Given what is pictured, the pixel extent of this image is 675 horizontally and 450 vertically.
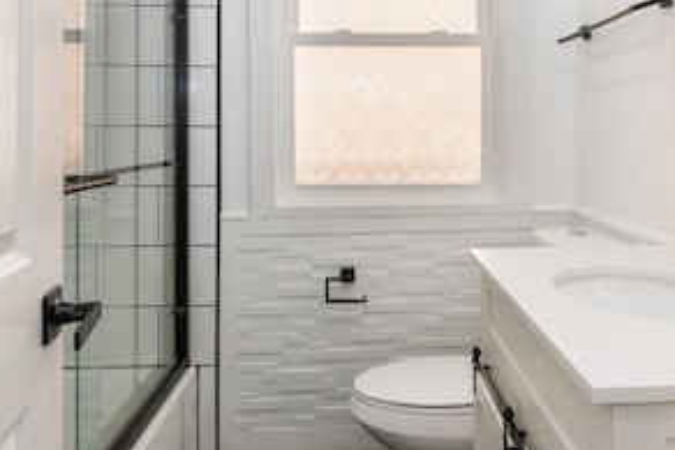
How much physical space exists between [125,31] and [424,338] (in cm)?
128

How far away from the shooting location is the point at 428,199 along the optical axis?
2.04m

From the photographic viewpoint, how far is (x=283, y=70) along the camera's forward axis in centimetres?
198

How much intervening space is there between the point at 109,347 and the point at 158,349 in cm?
33

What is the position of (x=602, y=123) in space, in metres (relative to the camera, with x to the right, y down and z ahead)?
(0.79, -0.31, 1.77)

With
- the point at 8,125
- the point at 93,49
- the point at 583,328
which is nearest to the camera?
the point at 8,125

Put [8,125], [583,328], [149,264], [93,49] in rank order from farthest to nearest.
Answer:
[149,264] → [93,49] → [583,328] → [8,125]

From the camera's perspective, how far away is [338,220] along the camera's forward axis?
6.62ft

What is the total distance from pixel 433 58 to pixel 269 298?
37.5 inches

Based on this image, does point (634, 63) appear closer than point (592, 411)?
No

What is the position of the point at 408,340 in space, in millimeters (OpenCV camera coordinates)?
(232, 350, 2059)

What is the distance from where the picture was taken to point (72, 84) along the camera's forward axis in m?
1.26

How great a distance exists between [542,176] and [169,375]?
4.33 feet

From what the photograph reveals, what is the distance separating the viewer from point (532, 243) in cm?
196

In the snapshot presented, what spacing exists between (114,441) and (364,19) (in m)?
1.39

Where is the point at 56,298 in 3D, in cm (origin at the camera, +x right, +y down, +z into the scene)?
(-35, 8, 83)

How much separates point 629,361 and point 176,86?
62.2 inches

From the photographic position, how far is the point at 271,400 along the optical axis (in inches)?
82.7

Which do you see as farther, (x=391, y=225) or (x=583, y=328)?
(x=391, y=225)

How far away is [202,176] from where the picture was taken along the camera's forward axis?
2004 mm

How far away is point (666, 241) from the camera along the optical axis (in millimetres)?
1458

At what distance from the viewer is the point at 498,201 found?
79.8 inches
